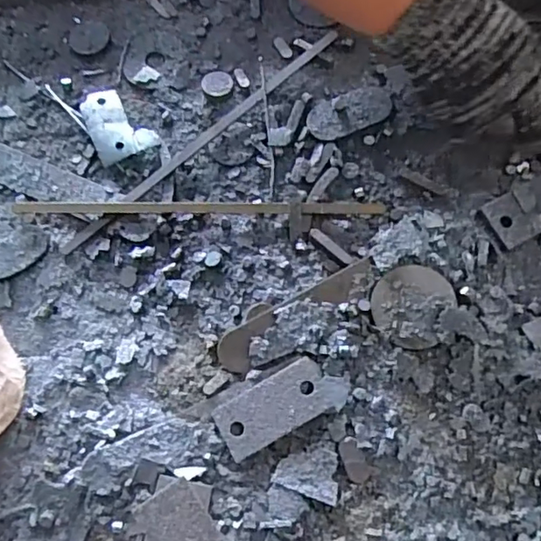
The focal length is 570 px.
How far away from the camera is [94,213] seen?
570 millimetres

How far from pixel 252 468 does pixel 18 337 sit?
254 millimetres

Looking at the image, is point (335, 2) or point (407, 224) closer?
point (407, 224)

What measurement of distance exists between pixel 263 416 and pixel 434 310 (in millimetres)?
184

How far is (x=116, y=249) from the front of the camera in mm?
562

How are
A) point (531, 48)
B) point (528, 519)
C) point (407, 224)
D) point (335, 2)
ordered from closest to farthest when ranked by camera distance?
point (531, 48)
point (528, 519)
point (407, 224)
point (335, 2)

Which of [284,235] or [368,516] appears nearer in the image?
[368,516]

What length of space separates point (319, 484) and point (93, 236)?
317 mm

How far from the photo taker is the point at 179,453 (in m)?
0.50

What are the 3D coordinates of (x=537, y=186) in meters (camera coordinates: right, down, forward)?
(0.265, -0.084, 0.563)

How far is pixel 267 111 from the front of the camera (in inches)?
23.58

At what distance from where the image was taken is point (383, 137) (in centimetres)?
59.1

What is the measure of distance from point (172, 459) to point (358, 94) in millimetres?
409

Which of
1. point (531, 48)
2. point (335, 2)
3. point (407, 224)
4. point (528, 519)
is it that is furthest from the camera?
point (335, 2)

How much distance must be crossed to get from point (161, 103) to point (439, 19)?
0.30m

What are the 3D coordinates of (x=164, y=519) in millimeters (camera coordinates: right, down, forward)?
(-86, 202, 461)

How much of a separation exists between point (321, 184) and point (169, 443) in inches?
11.32

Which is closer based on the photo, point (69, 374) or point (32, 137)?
point (69, 374)

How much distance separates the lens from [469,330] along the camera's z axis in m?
0.52

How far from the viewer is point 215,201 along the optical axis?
1.896 feet

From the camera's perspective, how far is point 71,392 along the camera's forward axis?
0.52 metres

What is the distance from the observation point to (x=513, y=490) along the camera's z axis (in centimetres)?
49.4

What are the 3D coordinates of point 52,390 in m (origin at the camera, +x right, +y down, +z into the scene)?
(-0.202, 0.111, 0.525)
